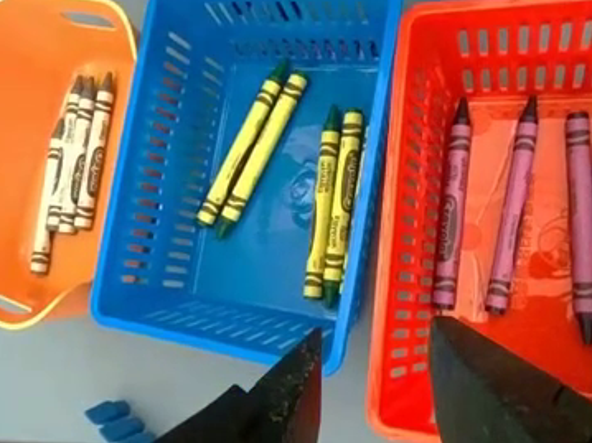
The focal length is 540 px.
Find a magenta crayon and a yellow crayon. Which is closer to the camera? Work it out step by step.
Magenta crayon: pixel (500, 284), depth ≈ 21.4 cm
Yellow crayon: pixel (272, 83), depth ≈ 25.9 cm
Compare the depths: 21.4 < 25.9
Closer: magenta crayon
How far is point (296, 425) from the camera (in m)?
0.07
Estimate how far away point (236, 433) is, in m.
0.06
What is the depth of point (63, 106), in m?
0.31
